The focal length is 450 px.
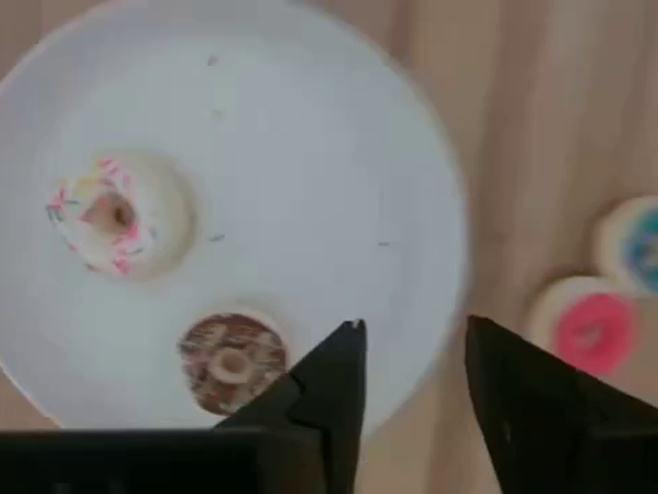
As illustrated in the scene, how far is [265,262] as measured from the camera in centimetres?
19.9

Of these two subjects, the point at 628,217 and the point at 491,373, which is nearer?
the point at 491,373

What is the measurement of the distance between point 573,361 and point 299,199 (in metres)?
0.145

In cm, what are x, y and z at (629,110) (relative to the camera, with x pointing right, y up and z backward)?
(14.1, 6.4, -19.5)

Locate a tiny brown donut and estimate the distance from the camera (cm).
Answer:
[229,361], 19.1 cm

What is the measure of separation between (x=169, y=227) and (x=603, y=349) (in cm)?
19.7

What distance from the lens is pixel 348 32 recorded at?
0.613 ft

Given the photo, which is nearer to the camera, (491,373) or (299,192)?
(491,373)

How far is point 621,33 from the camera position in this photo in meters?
0.189

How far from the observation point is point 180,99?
18.6 centimetres

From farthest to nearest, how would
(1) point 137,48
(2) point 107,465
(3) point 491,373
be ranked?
(1) point 137,48 > (3) point 491,373 > (2) point 107,465

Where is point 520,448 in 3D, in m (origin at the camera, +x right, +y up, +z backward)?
(0.032, -0.034, -0.072)

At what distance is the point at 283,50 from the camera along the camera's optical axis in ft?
0.598

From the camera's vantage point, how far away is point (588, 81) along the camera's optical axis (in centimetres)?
19.3

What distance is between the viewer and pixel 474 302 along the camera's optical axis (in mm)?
209

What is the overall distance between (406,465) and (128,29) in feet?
0.754

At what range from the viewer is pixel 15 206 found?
186mm

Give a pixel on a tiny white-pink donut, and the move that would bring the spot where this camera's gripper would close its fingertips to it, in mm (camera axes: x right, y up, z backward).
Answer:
[114, 218], offset (-104, 31, -74)

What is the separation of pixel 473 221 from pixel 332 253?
6.7 centimetres
